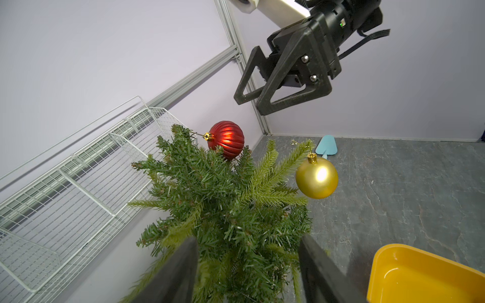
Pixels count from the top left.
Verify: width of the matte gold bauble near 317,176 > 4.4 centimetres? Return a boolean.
true
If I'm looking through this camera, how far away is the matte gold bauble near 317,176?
23.5 centimetres
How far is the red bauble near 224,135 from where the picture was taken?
24.9 centimetres
